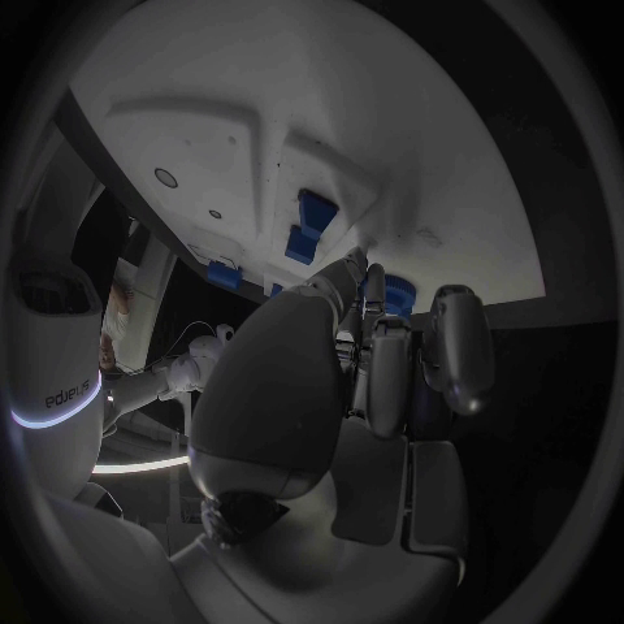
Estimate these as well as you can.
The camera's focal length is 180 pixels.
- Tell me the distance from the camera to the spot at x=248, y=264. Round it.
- 25 centimetres
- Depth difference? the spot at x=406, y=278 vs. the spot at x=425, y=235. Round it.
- 5 centimetres
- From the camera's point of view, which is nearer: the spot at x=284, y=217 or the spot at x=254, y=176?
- The spot at x=254, y=176
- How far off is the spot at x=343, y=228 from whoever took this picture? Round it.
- 10 centimetres
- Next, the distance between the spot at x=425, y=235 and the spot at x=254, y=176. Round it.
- 10 centimetres
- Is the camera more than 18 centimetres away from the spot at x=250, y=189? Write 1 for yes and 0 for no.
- 0
